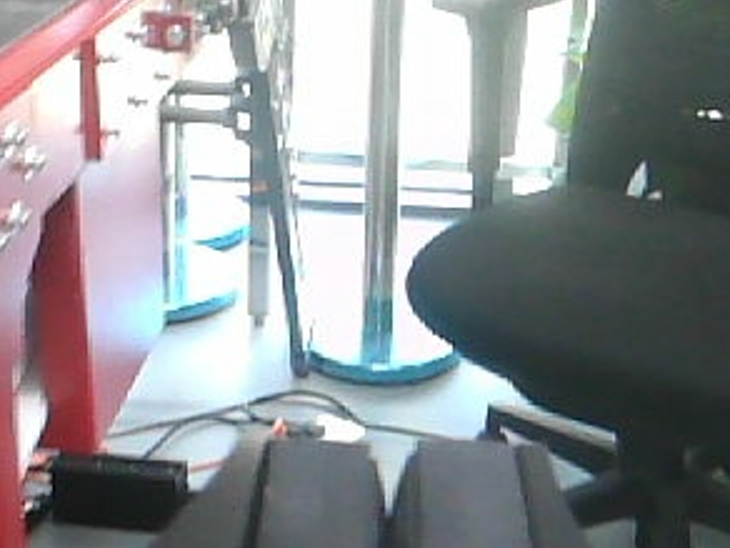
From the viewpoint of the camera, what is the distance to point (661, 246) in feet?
4.53

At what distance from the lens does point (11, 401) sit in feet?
2.44

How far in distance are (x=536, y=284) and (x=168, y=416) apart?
32.51 inches

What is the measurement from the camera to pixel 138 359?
43.59 inches

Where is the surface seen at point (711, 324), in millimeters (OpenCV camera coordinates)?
(339, 49, 1201)

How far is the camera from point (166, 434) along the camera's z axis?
1855mm

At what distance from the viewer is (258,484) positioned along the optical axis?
0.344 ft

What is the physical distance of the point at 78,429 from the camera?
39.23 inches

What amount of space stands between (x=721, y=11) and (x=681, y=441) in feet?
2.00

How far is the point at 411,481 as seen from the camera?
0.349ft

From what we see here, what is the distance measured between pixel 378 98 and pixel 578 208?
54.7 cm

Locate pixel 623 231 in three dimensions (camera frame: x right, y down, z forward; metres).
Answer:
(0.300, -0.050, 1.420)

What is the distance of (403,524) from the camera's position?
10.0 cm

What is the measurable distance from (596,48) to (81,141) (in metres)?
0.88

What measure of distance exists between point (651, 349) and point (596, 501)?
1.257 feet

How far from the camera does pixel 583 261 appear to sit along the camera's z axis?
1.33 m

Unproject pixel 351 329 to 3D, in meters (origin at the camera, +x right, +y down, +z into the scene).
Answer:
(-0.024, 0.096, 2.160)

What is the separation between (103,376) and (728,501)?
830 millimetres
